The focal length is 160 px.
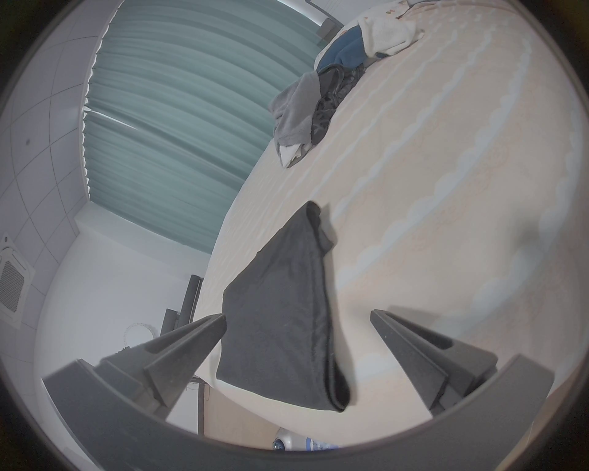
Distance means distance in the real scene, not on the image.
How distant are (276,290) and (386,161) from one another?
0.20m

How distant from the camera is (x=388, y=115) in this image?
0.16 metres

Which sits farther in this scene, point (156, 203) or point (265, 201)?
point (156, 203)

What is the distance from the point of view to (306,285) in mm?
161

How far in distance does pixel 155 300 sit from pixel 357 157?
10.077 feet

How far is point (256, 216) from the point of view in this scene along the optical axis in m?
0.49

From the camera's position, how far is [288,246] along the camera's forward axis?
21.4 centimetres

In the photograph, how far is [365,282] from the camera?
0.12 metres

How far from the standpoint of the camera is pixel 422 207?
10.0 cm

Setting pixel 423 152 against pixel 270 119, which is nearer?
pixel 423 152

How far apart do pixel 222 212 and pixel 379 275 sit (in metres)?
2.21

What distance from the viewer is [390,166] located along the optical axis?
138mm

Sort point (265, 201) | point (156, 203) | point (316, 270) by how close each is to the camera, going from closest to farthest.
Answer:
1. point (316, 270)
2. point (265, 201)
3. point (156, 203)

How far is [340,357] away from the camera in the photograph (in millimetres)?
106

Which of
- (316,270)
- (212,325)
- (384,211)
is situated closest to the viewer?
(212,325)

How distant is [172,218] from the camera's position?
2003 millimetres

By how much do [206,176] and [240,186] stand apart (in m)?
0.43

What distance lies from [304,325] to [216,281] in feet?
2.18

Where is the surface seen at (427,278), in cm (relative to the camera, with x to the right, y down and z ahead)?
(8.5, 2.7, 8.1)

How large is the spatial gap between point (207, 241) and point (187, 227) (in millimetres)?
394

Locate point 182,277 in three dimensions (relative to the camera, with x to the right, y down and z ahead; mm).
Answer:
(-1898, 717, 2335)

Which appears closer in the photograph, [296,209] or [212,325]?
[212,325]

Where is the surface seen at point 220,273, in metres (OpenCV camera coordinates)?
(-0.321, 0.167, 0.651)
